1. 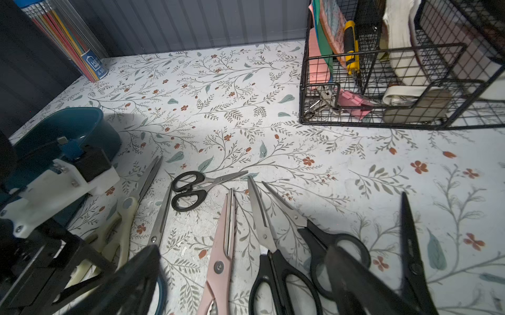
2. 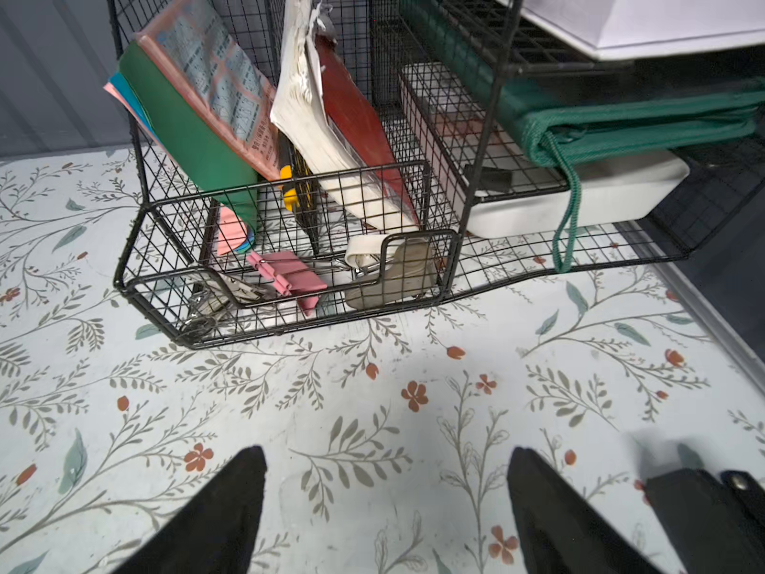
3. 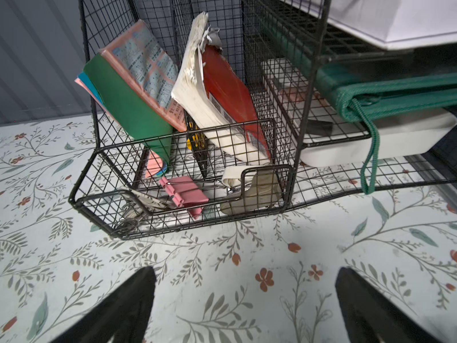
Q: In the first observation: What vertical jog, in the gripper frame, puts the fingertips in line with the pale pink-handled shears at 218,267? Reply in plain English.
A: A correction of 11.0 centimetres down.
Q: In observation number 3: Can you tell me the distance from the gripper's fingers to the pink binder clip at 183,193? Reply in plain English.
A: My estimate: 13.2 centimetres.
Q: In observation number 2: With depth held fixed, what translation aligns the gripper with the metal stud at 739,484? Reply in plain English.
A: Move the gripper 16.6 centimetres to the right and 6.2 centimetres down.
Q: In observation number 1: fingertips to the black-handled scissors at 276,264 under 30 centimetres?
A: Yes
